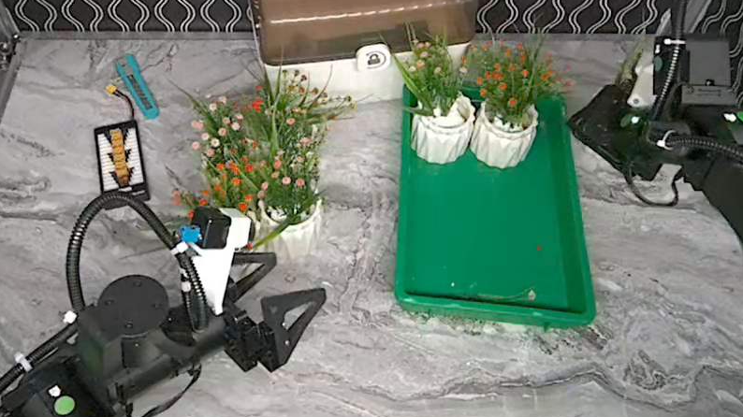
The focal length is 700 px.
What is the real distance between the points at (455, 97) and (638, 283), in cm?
35.1
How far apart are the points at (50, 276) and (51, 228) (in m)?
0.08
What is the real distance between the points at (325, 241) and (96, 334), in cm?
47.4
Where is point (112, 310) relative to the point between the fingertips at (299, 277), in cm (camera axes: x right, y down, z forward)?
-14.9, -1.1, -16.1
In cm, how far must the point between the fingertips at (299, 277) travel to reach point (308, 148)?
22.1
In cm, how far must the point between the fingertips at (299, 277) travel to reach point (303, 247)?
22.6
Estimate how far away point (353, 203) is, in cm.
101.7
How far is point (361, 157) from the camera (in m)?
1.07
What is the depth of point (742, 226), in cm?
54.6
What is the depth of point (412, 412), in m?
0.84
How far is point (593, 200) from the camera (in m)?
1.02
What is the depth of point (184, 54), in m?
1.20
